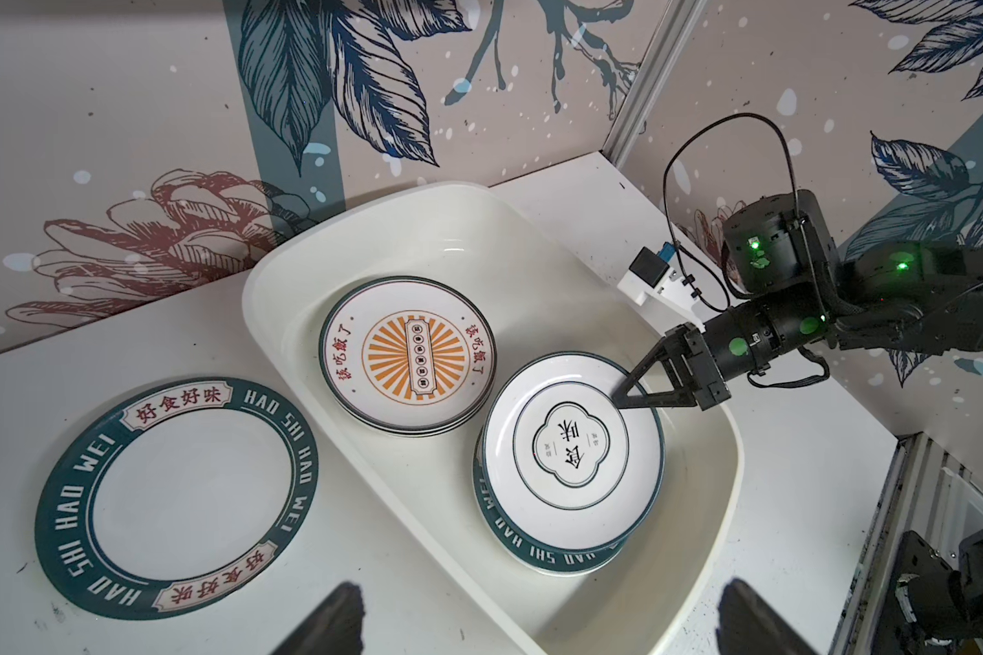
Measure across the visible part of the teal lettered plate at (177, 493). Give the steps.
Real size ~ 17.7 cm
Edges: (110, 410), (242, 586)
Size in the image = sqrt((242 - 110)**2 + (586 - 410)**2) = 220 px
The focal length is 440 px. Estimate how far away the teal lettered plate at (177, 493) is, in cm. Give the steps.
Distance from the camera = focal length * real size / size in the image = 440 * 17.7 / 220 = 35.4 cm
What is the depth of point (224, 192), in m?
0.431
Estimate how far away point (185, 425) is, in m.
0.380
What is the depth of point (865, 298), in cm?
34.2
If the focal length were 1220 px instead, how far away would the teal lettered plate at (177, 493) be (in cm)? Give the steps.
Distance from the camera = focal length * real size / size in the image = 1220 * 17.7 / 220 = 98.2 cm
